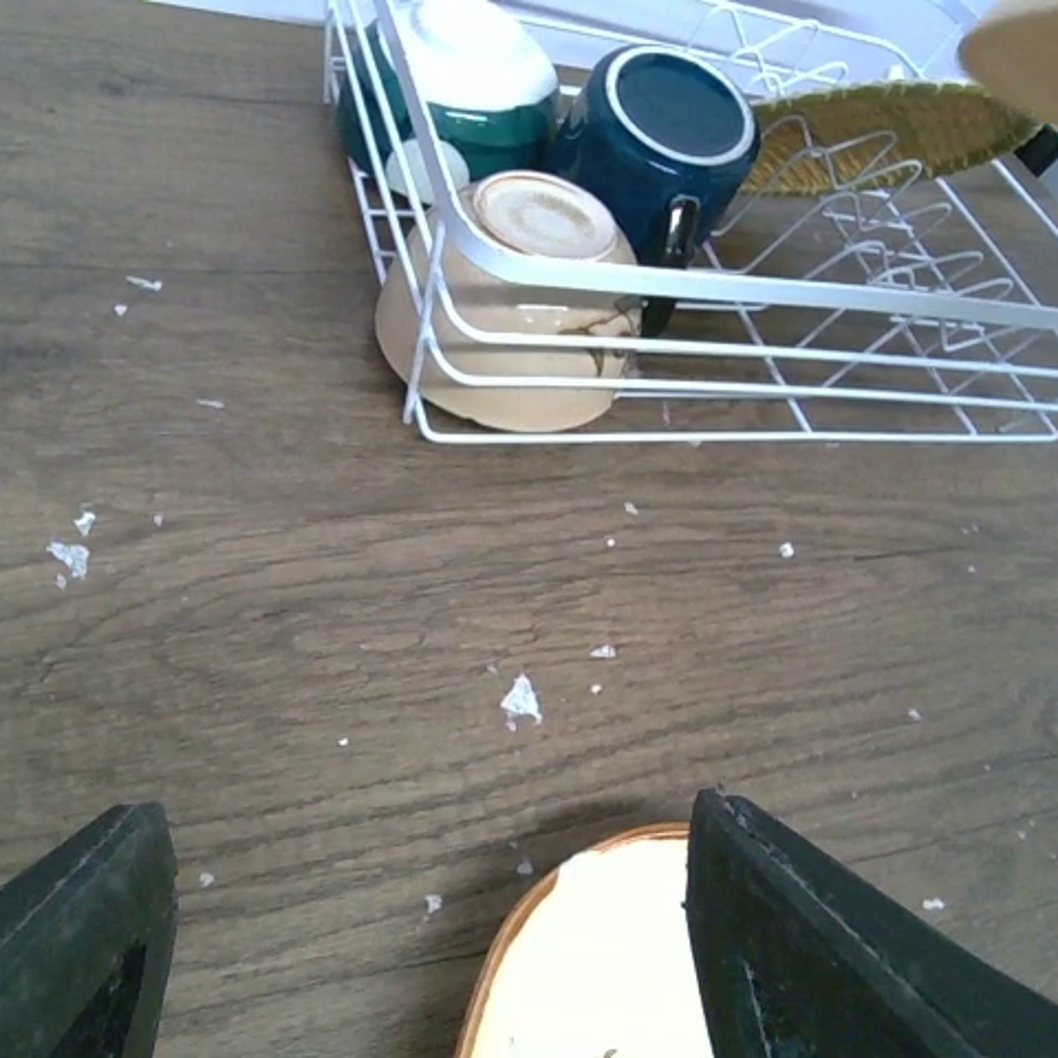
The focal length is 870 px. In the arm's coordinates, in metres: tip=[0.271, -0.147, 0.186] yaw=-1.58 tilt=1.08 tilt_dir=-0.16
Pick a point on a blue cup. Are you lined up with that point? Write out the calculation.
Blue cup: at (660, 133)
Going straight down, the gripper lands at: (250, 1029)
Gap right in the picture ~ 0.122 m
Gap up in the picture ~ 0.323 m
Picture right, in the arm's axes = (cos(yaw), sin(yaw)) = (cos(-1.58), sin(-1.58)) = (-0.009, -1.000)
Picture up, in the arm's axes = (-sin(yaw), cos(yaw)) = (1.000, -0.009)
Move = gap right * picture right + gap up * picture up = 0.122 * (-0.009, -1.000) + 0.323 * (1.000, -0.009) = (0.322, -0.125) m
Goal = tip + move = (0.271, -0.147) + (0.322, -0.125) = (0.593, -0.272) m
Length of the move = sqrt(0.322**2 + (-0.125)**2) = 0.345 m
Lined up (within 0.02 m)? 0.345 >= 0.02, so no
